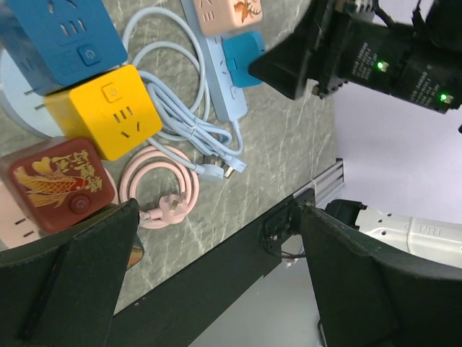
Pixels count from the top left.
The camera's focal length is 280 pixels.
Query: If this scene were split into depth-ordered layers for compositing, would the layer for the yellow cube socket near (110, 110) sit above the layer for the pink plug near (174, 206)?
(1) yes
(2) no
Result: 1
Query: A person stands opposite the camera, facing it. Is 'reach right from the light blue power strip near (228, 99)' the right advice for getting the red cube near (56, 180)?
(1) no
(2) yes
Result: 2
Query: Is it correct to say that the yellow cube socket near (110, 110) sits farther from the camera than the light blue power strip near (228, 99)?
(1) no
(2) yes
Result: 1
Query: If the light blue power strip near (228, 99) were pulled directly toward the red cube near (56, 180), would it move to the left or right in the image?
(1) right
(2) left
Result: 2
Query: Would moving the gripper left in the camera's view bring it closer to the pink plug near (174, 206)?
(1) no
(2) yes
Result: 2
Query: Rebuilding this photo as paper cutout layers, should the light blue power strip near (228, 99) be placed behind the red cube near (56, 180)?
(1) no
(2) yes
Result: 2
